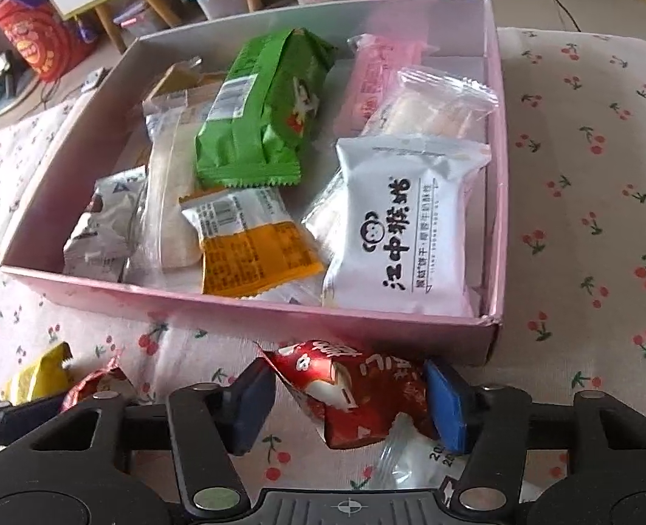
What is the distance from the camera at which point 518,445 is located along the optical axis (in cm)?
6.8

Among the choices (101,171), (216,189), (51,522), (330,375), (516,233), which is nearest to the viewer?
(51,522)

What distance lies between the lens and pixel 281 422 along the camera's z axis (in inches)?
6.96

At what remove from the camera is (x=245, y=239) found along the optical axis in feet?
0.62

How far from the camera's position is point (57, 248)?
243 millimetres

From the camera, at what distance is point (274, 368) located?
0.15 metres

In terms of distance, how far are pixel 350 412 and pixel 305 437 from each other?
0.142ft

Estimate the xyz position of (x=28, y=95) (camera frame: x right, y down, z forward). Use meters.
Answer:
(-1.026, -0.567, 1.247)

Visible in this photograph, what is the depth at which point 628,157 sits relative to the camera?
0.19 meters

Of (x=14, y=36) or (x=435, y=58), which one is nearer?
(x=435, y=58)

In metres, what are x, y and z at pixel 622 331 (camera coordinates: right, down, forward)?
(0.121, 0.029, 0.153)

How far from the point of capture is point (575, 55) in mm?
232

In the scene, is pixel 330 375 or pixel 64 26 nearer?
pixel 330 375

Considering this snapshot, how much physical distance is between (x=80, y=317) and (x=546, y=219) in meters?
0.25

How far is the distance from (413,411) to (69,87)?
4.554 ft

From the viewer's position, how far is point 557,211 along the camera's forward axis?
0.19m

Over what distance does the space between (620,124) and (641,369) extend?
136mm

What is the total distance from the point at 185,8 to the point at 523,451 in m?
1.25

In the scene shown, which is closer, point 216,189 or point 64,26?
point 216,189

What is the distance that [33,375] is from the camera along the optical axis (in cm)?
18.9

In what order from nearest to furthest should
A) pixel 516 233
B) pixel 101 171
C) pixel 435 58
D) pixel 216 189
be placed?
pixel 516 233, pixel 216 189, pixel 435 58, pixel 101 171

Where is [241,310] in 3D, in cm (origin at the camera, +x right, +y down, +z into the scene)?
(-2.9, 1.7, 15.9)

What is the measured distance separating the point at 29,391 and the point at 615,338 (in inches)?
10.44
